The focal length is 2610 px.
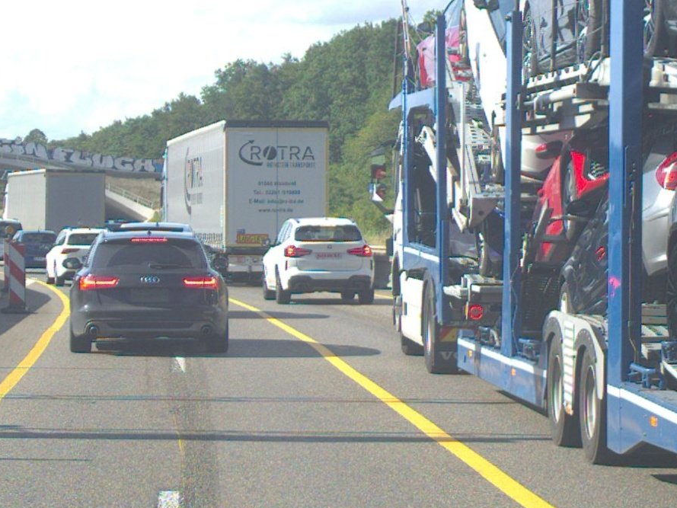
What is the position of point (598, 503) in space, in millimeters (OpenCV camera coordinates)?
(1417, 1351, 14333)

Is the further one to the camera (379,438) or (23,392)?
(23,392)

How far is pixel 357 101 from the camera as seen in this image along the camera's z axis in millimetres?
63388

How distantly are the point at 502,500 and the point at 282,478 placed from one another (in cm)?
170

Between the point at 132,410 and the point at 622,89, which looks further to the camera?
the point at 132,410

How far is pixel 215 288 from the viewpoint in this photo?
29.5 meters

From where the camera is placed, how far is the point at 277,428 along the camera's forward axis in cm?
1918

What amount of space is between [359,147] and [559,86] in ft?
142

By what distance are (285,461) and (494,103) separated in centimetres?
912

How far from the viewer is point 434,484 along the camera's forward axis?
50.0 ft

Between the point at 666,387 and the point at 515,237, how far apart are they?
9.67 metres

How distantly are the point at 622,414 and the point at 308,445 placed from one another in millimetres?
2435

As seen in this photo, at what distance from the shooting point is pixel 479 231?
25.1 meters

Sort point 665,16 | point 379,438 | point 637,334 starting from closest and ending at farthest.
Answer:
point 665,16, point 637,334, point 379,438

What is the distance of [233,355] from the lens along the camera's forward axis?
29796 millimetres

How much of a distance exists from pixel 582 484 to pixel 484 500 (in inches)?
47.0

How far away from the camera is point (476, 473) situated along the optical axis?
1602 cm

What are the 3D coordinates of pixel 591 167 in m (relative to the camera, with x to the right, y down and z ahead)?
(1.94, -0.66, 20.14)

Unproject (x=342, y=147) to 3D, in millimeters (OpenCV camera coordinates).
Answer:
(95, -2560, 63276)

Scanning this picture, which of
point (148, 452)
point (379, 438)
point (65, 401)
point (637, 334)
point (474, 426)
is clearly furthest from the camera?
point (65, 401)

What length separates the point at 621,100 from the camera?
16638 millimetres

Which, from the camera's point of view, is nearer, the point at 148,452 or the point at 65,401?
the point at 148,452

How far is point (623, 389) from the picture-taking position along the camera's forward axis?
1628 centimetres
